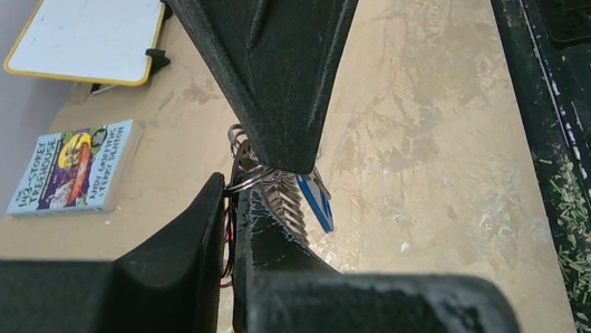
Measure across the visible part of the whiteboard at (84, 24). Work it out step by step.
Real size ≈ 20.9 cm
Edges: (31, 18), (158, 33)
Size in the image = √((158 - 31)² + (33 - 18)²) = 128 px
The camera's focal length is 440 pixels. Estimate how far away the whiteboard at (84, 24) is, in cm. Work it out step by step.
Depth = focal length · real size / size in the image = 440 · 20.9 / 128 = 71.8 cm
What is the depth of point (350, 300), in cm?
3.2
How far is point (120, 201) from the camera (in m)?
0.559
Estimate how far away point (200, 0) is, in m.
0.109
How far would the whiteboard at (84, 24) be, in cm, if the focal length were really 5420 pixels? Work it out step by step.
Depth = focal length · real size / size in the image = 5420 · 20.9 / 128 = 885.0 cm
